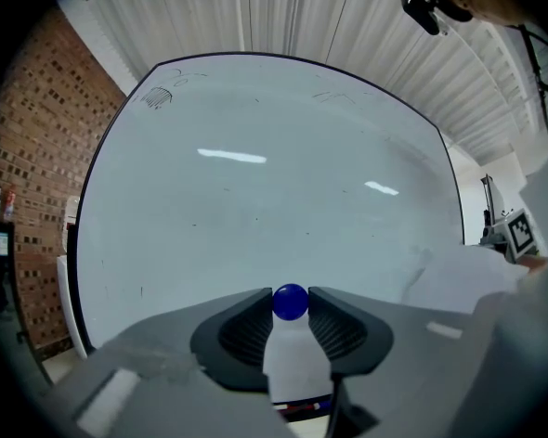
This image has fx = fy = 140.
point 400,230 depth (from camera): 23.9 centimetres.
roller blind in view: N.
viewer distance to the small blue round magnet: 10.4 centimetres.
viewer distance to point 305,328: 20.2 centimetres.
